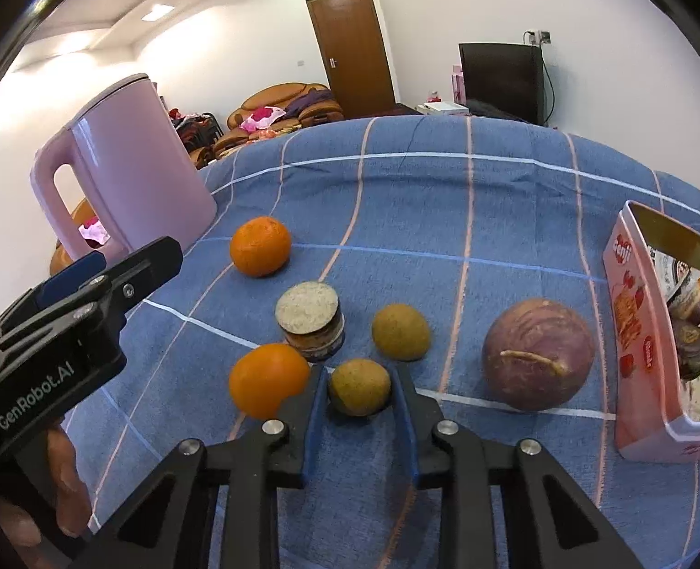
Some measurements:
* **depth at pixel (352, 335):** 15 cm
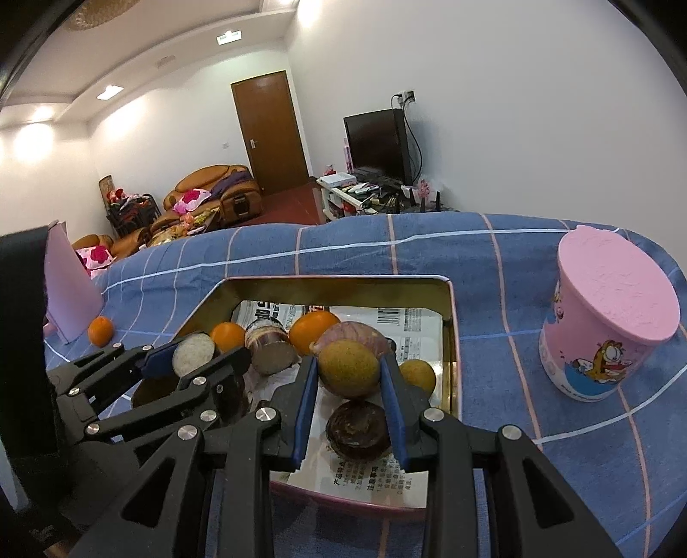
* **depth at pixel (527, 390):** 14 cm
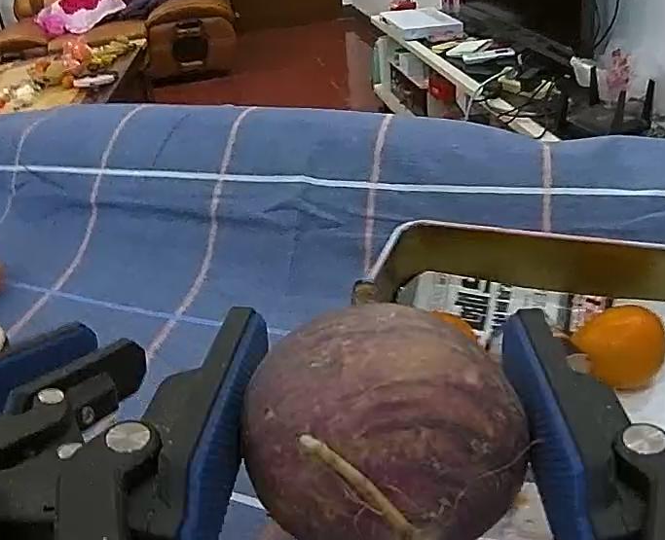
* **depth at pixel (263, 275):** 31 cm
